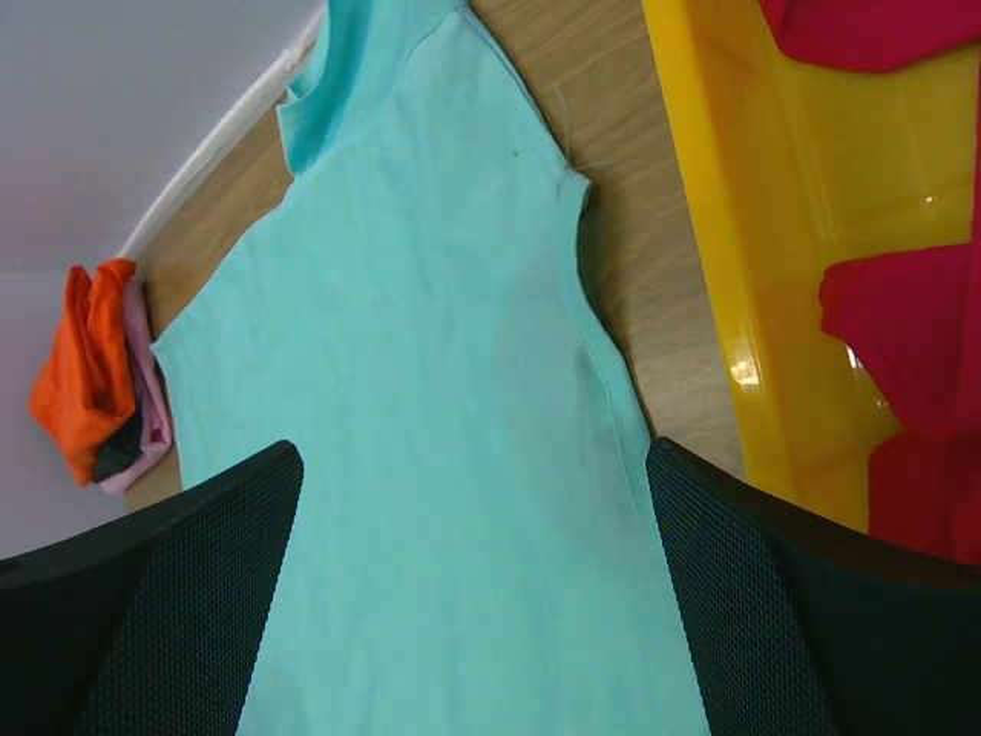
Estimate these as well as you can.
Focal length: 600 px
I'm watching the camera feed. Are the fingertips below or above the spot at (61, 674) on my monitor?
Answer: Above
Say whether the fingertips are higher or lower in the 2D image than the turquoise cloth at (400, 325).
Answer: Lower
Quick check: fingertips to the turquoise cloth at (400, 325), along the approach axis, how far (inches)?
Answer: Roughly 6.8in
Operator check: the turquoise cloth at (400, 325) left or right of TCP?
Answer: Left
